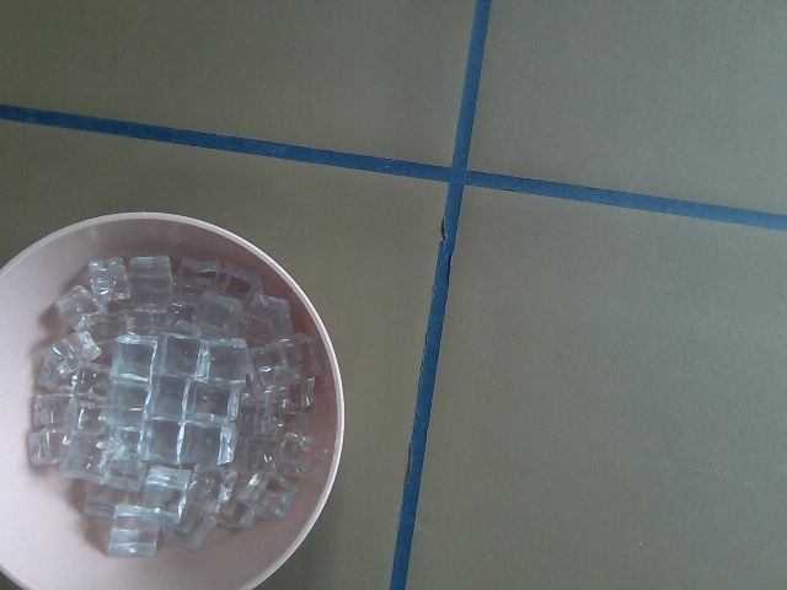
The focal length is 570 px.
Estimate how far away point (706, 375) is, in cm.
37.7
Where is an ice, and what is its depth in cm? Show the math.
Location: (107, 275)
Endpoints: (106, 260), (111, 300)
Apparent size = √((111 - 106)² + (300 - 260)²) = 40 px
Physical size ≈ 2.3 cm
Depth = focal length × physical size / apparent size = 570 × 2.3 / 40 = 32.8 cm
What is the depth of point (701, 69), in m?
0.383
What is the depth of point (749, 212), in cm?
38.0
